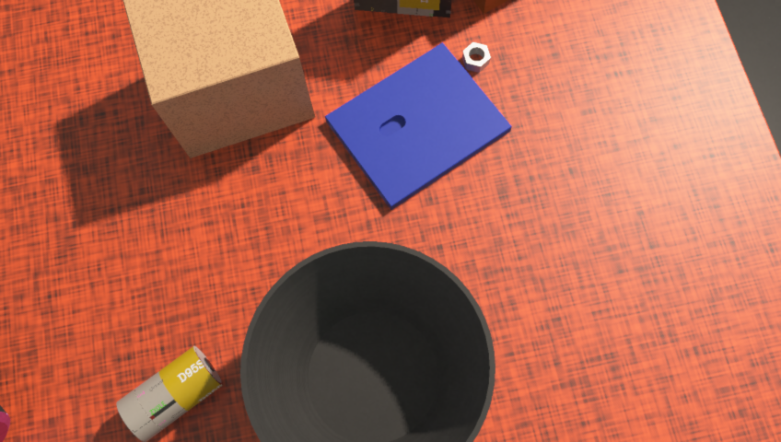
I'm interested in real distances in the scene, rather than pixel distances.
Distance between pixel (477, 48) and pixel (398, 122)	8.7 cm
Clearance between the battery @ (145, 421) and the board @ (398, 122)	16.8 cm
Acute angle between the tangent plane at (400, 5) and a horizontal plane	90 deg
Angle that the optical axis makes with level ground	72 deg
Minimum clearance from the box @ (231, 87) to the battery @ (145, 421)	14.7 cm
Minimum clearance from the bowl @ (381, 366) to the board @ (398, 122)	6.7 cm
